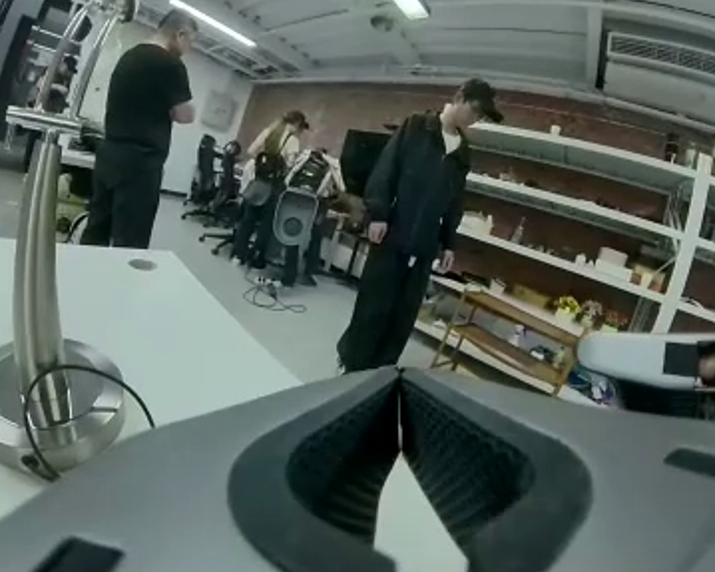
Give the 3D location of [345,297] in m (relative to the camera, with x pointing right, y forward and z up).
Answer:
(-0.119, 2.999, -0.121)

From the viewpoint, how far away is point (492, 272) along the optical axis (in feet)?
7.965

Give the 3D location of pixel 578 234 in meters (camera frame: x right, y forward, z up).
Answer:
(1.771, 2.003, 0.354)

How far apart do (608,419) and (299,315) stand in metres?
2.362

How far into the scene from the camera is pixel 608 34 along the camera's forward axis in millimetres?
1181

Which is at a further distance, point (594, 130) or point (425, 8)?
point (594, 130)

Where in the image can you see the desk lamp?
(40,315)

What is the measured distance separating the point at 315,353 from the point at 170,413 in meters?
1.686

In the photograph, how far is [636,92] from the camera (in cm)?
145.5

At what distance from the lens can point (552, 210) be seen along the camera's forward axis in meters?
2.055

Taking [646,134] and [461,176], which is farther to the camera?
[646,134]

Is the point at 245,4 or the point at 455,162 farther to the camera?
the point at 245,4

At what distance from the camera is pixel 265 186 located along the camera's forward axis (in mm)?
2488

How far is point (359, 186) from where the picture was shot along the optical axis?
3.031 m

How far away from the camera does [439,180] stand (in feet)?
4.260

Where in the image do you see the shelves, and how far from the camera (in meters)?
(610, 270), 1.692 meters

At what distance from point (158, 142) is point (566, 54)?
3204 mm

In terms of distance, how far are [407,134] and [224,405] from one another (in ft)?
4.346

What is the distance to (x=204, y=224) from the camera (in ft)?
12.083
